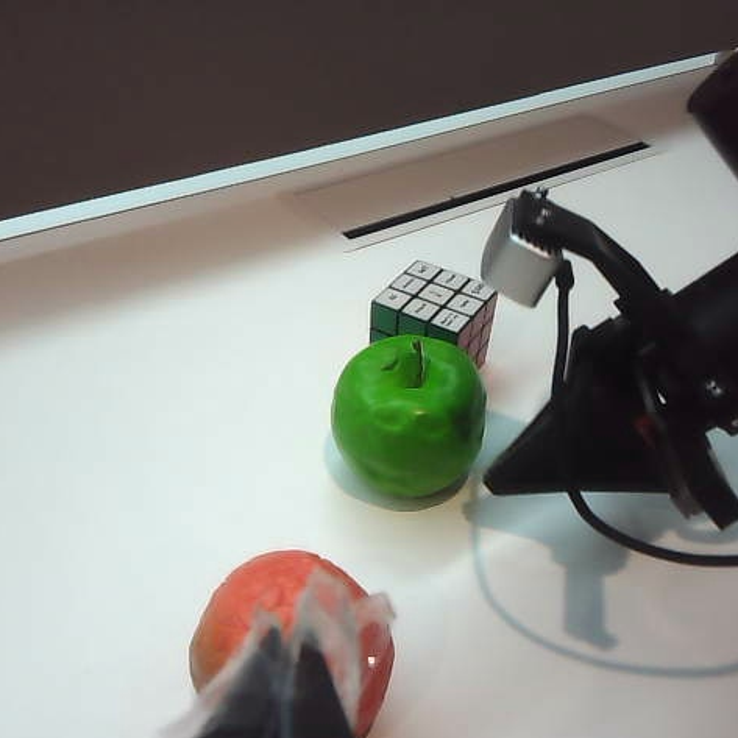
Project the fingertip-to-green apple at x=411, y=393 vector onto the approach axis: how long is it? Answer in a sentence.
Projected onto the approach axis, the distance from the fingertips to the green apple at x=411, y=393 comes to 9.0 in.

Distance the end effector must still advance to draw level with the cube at x=434, y=303? Answer in a sentence.
The approach-axis offset between the TCP and the cube at x=434, y=303 is 12.4 in.

Work out how far left or right the green apple at x=411, y=393 is from the claw. Answer in a sentence.
I need to move sideways to line up with the green apple at x=411, y=393, and the move is 1.3 in to the right.

